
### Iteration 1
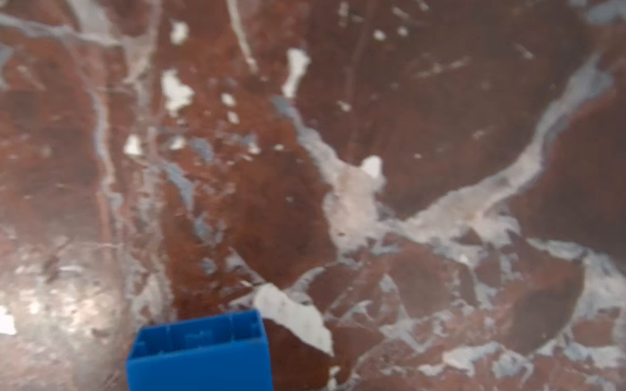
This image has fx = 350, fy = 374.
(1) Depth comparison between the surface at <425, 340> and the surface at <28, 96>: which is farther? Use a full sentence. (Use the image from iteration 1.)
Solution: Of the surface at <425, 340> and the surface at <28, 96>, the one farther from the camera is the surface at <425, 340>.

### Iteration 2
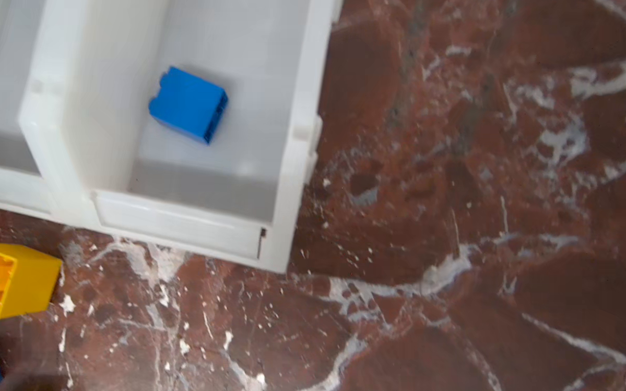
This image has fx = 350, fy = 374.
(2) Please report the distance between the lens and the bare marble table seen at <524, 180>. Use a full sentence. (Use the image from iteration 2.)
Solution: From the lens, the bare marble table seen at <524, 180> is about 23.4 centimetres away.

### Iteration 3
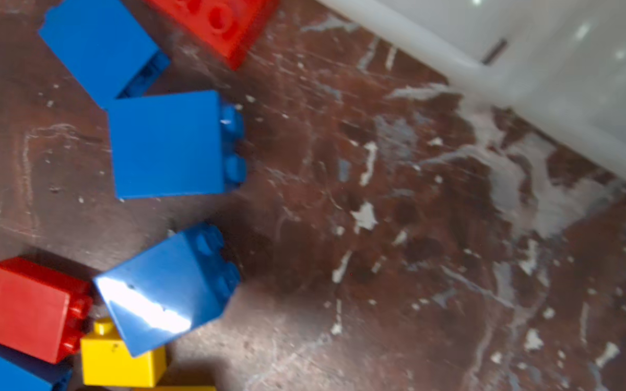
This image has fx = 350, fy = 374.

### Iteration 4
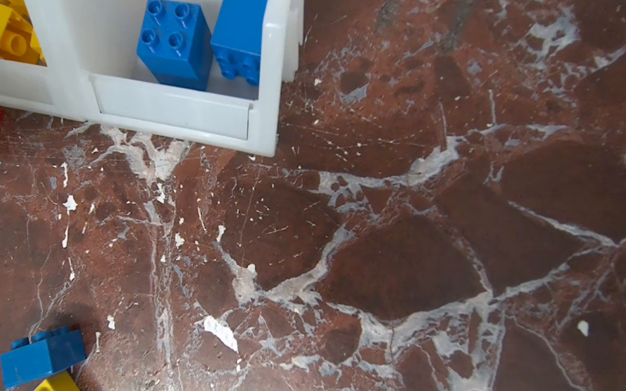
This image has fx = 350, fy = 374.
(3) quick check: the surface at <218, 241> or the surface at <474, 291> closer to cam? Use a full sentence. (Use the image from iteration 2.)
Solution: Of the surface at <218, 241> and the surface at <474, 291>, nearest the camera position is the surface at <218, 241>.
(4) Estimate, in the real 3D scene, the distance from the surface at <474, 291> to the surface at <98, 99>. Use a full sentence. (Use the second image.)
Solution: The vector from the surface at <474, 291> to the surface at <98, 99> has a length of 23.1 centimetres.
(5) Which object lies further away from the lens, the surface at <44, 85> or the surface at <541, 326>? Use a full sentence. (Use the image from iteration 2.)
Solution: As for the surface at <44, 85> and the surface at <541, 326>, the farther away is the surface at <541, 326>.
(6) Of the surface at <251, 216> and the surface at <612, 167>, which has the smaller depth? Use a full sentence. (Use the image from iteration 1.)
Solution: The surface at <251, 216> and the surface at <612, 167> differ in depth, and the closer of them is the surface at <251, 216>.
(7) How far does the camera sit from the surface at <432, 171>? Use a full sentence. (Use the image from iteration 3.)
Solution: The depth at the surface at <432, 171> is 15.2 centimetres.
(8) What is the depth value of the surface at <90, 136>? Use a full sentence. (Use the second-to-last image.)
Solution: The range from the camera to the surface at <90, 136> is 14.3 centimetres.
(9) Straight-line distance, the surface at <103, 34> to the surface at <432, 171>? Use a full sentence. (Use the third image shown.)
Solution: The distance of the surface at <103, 34> from the surface at <432, 171> is about 13.7 centimetres.
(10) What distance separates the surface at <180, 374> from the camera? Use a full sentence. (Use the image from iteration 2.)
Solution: The surface at <180, 374> has a depth from the camera of 20.1 centimetres.
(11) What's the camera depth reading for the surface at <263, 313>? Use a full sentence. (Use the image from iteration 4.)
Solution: The z-distance from the camera to the surface at <263, 313> is 21.2 centimetres.
